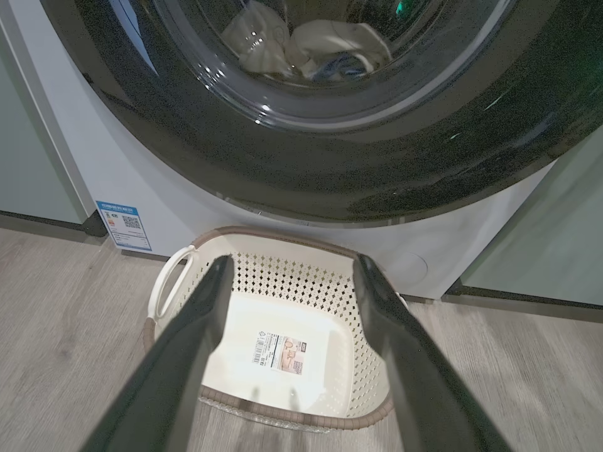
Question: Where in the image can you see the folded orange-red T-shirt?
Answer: I'd need a view that shows the folded orange-red T-shirt, and this one doesn't.

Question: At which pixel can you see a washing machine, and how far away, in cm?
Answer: (189, 206), 45.1 cm

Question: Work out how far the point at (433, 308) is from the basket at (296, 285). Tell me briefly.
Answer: My estimate is 26.9 cm.

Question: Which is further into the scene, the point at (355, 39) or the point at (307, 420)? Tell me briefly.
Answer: The point at (355, 39) is the more distant one.

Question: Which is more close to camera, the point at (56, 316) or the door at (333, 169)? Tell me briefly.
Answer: I'd say the door at (333, 169).

